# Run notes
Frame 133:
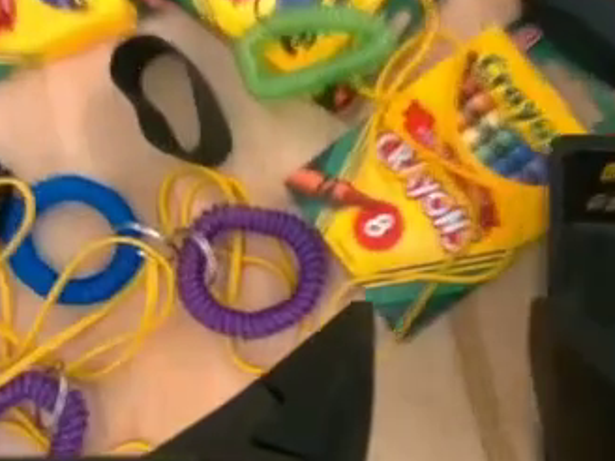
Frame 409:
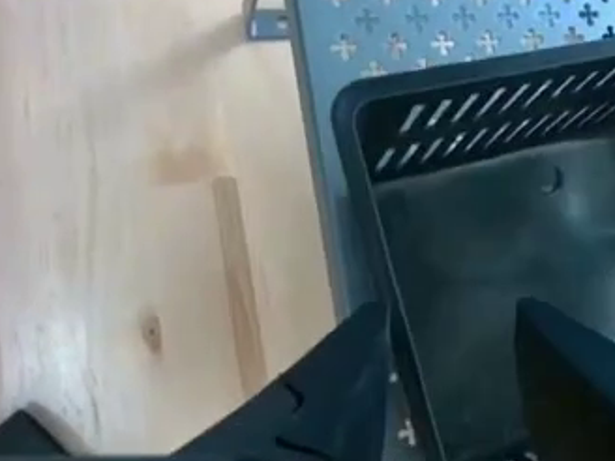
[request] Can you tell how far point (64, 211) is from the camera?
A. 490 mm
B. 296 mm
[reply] B
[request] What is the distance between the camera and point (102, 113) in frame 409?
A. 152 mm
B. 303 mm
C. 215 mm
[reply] B
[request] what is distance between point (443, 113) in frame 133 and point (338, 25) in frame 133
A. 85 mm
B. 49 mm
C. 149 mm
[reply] B
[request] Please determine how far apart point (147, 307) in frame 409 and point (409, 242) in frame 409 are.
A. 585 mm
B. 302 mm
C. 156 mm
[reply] C
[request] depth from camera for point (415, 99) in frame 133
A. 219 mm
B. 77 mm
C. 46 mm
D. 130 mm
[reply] A
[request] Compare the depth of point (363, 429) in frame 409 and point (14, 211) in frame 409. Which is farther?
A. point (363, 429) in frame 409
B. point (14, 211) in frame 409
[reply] B
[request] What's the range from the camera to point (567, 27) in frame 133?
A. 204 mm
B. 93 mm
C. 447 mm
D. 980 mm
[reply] A
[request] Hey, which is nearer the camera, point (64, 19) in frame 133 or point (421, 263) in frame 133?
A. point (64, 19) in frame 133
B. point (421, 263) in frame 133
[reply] B
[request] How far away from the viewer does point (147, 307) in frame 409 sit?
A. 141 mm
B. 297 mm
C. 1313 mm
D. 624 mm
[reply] B
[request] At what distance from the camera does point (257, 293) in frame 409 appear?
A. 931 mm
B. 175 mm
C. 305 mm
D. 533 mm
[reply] C
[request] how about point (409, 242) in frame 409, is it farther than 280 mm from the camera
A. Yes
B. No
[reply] B
